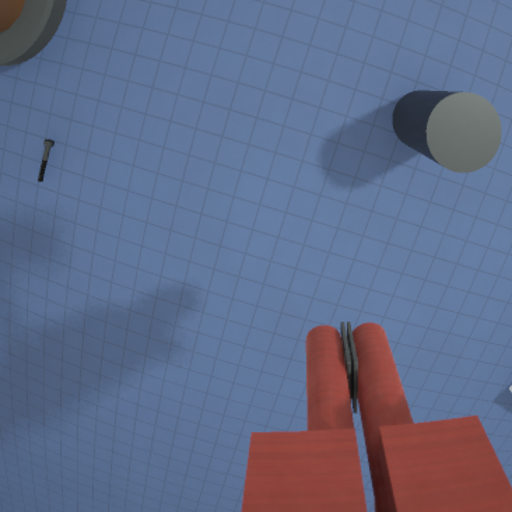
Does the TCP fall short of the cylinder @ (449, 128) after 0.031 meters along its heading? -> Yes.
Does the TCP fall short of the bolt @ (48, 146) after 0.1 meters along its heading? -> Yes.
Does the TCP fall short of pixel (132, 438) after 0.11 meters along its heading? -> Yes.
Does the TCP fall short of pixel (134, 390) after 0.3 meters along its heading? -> No.
